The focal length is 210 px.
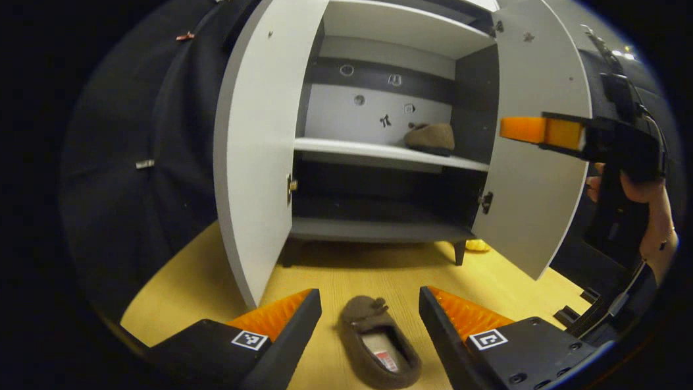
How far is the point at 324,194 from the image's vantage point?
2.200 ft

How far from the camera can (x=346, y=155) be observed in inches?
25.55

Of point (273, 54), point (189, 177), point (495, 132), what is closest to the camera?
point (273, 54)

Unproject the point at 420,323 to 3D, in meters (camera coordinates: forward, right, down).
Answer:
(0.320, 0.136, 0.285)

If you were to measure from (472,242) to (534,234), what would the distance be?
299 millimetres

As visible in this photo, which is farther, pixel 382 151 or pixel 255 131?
pixel 382 151

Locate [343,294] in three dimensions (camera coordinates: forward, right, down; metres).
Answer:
(0.398, -0.012, 0.237)

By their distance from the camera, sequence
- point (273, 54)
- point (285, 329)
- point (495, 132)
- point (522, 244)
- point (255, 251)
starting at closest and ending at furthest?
point (285, 329) < point (273, 54) < point (255, 251) < point (522, 244) < point (495, 132)

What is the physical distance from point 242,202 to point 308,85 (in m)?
0.480

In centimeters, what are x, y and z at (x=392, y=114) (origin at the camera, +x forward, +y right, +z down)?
(62.9, 14.5, -30.0)

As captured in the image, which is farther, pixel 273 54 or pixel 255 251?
pixel 255 251

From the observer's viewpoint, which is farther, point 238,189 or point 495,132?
point 495,132

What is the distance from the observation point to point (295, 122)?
0.372m

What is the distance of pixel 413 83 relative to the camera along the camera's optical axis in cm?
58.9

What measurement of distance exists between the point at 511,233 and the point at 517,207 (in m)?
0.063

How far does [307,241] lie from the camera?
1.931 ft

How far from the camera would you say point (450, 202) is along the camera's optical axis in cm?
59.1

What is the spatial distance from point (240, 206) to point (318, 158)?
481 millimetres

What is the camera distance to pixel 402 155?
40.5 centimetres

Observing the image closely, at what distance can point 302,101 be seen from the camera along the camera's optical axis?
48.2 cm

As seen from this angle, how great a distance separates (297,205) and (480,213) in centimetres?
48.1

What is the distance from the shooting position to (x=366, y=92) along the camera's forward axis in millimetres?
603

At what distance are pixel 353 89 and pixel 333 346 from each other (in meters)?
0.748
